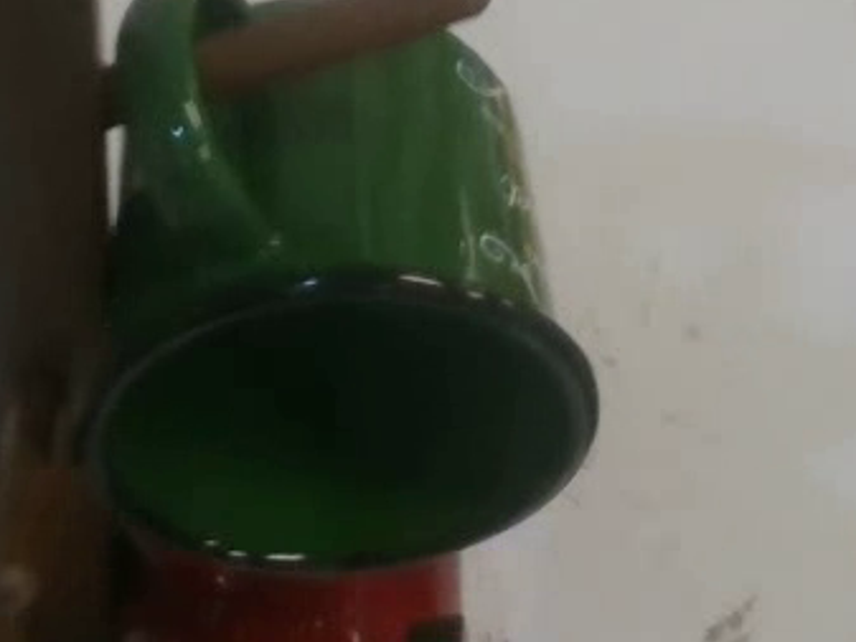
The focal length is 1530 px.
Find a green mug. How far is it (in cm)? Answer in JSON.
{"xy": [346, 386], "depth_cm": 30.5}
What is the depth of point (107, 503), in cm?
26.8
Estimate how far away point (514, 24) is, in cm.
62.6
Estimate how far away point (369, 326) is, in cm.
30.4
